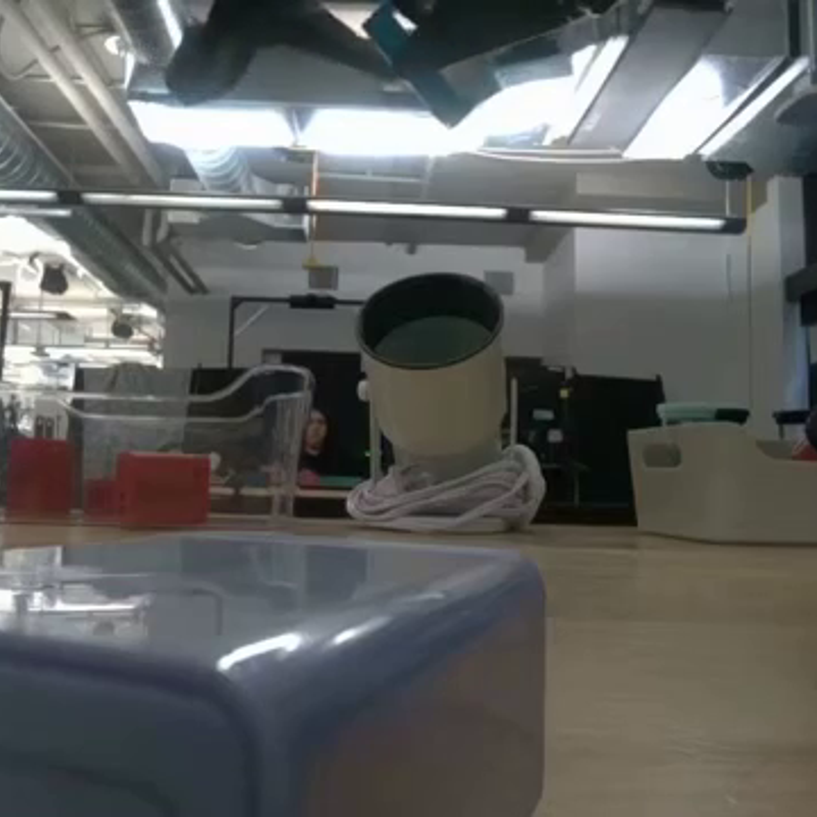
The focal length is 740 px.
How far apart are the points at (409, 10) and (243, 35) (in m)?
0.080
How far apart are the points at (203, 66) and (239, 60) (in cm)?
5.7
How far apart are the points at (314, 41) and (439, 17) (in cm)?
6.8
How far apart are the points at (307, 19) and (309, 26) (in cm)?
0.6
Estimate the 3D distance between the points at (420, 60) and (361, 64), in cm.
4.1
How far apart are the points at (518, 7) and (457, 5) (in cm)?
2.7
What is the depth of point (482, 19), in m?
0.316
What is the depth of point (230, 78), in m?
0.425
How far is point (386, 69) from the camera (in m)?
0.367
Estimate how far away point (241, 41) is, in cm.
35.9
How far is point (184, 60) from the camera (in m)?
0.372
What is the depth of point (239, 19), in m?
0.362
